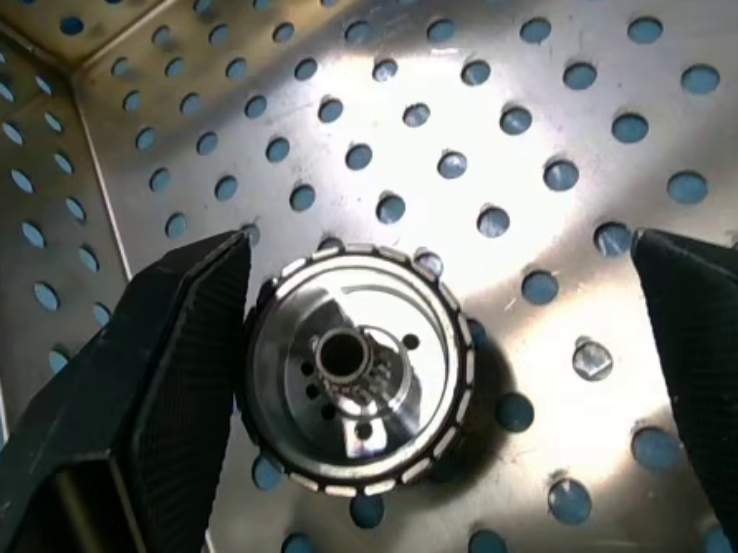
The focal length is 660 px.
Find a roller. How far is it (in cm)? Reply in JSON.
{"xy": [356, 386], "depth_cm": 9.1}
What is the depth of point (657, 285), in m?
0.10
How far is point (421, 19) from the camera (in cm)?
15.6
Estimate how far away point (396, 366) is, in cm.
9.4
